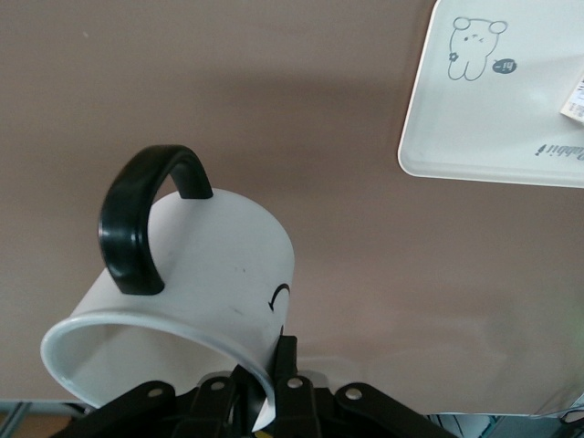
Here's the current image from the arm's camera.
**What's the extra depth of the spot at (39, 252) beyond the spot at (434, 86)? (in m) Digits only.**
0.114

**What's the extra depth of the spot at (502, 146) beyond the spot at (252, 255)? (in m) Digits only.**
0.299

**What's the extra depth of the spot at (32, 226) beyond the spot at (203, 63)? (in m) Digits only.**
0.108

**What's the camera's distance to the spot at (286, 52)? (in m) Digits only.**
0.390

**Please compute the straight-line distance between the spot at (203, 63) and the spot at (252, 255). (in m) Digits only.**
0.315

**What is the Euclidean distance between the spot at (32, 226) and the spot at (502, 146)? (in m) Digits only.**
0.656

